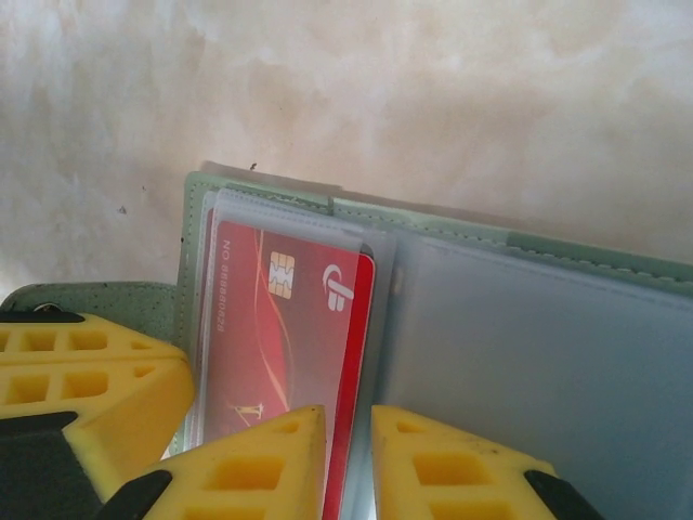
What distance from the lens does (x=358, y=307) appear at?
9.6 cm

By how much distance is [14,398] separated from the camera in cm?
10.0

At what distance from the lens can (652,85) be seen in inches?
2.75

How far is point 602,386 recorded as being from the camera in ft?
0.23

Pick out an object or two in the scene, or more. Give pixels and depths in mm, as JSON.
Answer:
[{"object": "card", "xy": [272, 336], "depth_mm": 113}, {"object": "holder", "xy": [540, 358], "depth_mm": 75}]

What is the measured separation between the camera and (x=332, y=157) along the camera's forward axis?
109mm

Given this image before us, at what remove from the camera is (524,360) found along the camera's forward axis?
77mm

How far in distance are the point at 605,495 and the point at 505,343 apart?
0.095ft

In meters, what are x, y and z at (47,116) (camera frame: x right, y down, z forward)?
(-0.147, -0.073, 0.207)

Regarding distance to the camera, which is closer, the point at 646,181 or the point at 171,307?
the point at 646,181

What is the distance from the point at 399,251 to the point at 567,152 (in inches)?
1.46

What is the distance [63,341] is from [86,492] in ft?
0.14

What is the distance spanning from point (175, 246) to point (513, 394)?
0.12m

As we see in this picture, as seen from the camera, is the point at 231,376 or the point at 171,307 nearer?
the point at 231,376

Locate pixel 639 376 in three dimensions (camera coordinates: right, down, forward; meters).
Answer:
(0.046, 0.018, 0.067)

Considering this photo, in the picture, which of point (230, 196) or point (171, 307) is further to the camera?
point (171, 307)

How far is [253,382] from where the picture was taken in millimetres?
119

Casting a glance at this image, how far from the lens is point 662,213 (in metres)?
0.07
